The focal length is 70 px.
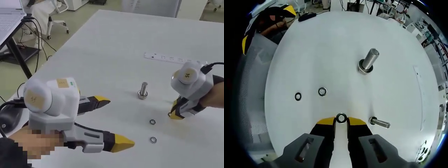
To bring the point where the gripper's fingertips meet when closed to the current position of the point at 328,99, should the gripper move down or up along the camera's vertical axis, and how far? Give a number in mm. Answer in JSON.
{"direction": "up", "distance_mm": 33}

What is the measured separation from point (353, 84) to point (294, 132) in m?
0.179

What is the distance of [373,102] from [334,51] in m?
0.159

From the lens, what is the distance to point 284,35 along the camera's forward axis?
8.72 inches

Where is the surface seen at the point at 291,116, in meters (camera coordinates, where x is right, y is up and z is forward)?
(-0.110, -0.074, 0.135)

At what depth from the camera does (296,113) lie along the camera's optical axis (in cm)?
13.8

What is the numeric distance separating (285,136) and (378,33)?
1.535ft

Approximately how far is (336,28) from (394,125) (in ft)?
1.184

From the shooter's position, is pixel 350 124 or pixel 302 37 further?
pixel 302 37

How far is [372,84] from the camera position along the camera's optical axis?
0.517 feet

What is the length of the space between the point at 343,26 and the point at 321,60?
18.3cm

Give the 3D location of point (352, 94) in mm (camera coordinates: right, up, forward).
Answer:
(29, -19, 152)

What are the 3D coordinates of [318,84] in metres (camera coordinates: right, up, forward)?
(-0.044, 0.001, 0.157)

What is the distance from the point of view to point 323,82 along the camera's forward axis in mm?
158

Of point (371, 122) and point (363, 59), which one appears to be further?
point (363, 59)

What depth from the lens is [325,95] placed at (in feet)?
0.494

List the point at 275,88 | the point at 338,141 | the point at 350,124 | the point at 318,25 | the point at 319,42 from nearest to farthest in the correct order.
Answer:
the point at 350,124
the point at 338,141
the point at 275,88
the point at 319,42
the point at 318,25

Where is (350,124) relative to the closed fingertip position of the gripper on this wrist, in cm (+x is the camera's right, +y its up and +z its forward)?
(1.1, 1.2, -4.2)

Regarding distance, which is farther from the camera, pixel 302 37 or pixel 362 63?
pixel 302 37

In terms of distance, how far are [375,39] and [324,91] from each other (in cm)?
24.6

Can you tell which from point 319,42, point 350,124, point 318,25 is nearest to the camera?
point 350,124

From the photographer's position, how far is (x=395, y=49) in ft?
0.649

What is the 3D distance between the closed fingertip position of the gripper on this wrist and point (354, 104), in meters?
0.040

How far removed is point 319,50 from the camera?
0.183 meters

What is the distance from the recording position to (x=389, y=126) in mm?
78

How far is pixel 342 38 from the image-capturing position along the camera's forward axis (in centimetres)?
19.8

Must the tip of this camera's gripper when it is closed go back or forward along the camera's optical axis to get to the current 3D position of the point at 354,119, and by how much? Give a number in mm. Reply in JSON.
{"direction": "back", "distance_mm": 33}
